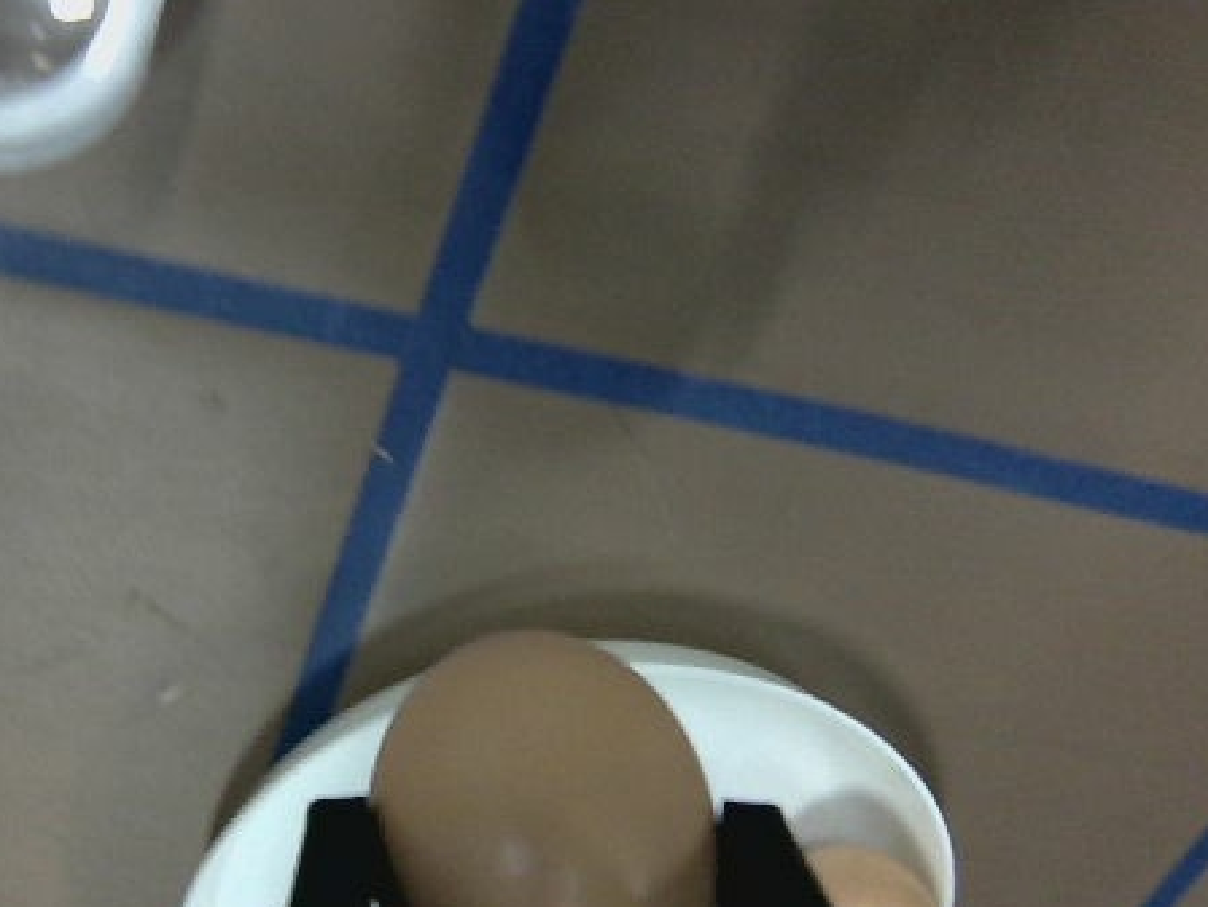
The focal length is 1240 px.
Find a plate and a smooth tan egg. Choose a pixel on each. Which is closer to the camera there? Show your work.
Plate: pixel (776, 746), depth ~ 28.4 cm
Smooth tan egg: pixel (542, 806), depth ~ 13.6 cm
Depths: 13.6 < 28.4
Closer: smooth tan egg
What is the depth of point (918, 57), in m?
0.21
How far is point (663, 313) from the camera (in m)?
0.23
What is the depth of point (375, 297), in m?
0.23
